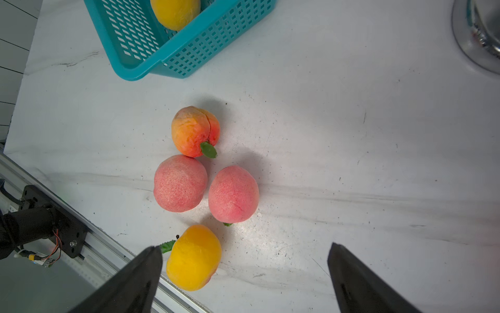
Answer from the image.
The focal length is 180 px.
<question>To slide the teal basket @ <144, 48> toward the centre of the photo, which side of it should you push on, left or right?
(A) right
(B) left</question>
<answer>B</answer>
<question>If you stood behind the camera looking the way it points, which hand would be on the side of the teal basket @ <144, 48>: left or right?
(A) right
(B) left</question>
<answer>B</answer>
